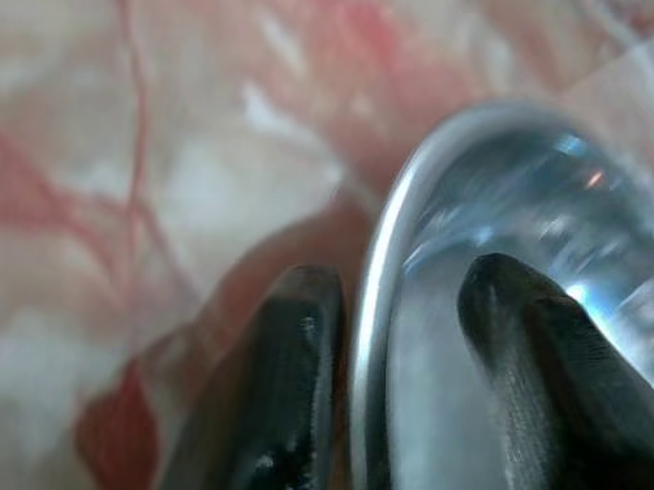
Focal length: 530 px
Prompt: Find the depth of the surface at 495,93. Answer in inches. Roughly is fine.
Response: 9

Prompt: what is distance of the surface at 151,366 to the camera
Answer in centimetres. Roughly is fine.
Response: 11

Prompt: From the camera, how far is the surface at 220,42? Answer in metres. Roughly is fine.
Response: 0.15

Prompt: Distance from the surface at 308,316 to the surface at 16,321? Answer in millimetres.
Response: 54

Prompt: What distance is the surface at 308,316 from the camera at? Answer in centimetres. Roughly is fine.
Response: 8

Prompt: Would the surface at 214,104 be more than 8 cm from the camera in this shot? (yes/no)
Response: Yes.

